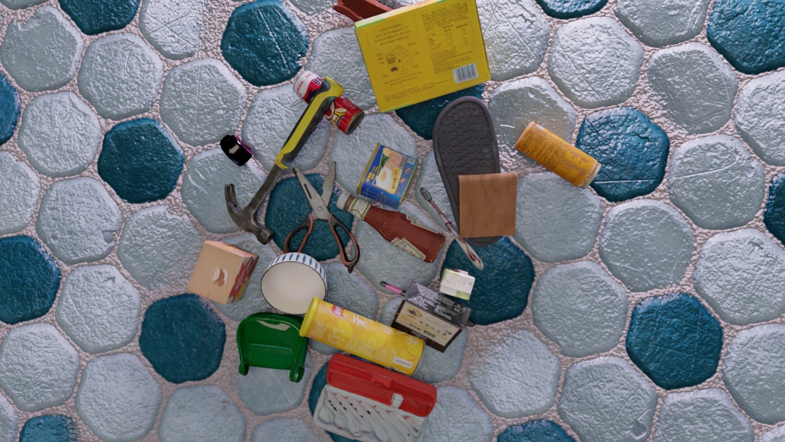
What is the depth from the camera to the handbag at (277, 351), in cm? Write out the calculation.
Opposite edges: (236, 344), (308, 344)
Actual span across the view ≈ 12.9 cm
Span in the image = 308 - 236 = 72 px
Focal length ≈ 560 px
Depth = focal length × actual span / span in the image = 560 × 12.9 / 72 = 100.3 cm
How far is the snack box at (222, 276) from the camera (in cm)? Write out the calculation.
Opposite edges: (233, 245), (211, 300)
Actual span across the view ≈ 10.8 cm
Span in the image = √((233 - 211)² + (300 - 245)²) = 59 px
Depth = focal length × actual span / span in the image = 560 × 10.8 / 59 = 102.5 cm
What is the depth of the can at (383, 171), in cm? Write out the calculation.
Opposite edges: (399, 152), (377, 202)
Actual span across the view ≈ 9.8 cm
Span in the image = √((399 - 377)² + (202 - 152)²) = 55 px
Depth = focal length × actual span / span in the image = 560 × 9.8 / 55 = 99.8 cm
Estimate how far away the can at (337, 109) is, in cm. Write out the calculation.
Opposite edges: (297, 77), (358, 125)
Actual span across the view ≈ 14.3 cm
Span in the image = √((358 - 297)² + (125 - 77)²) = 78 px
Depth = focal length × actual span / span in the image = 560 × 14.3 / 78 = 102.7 cm
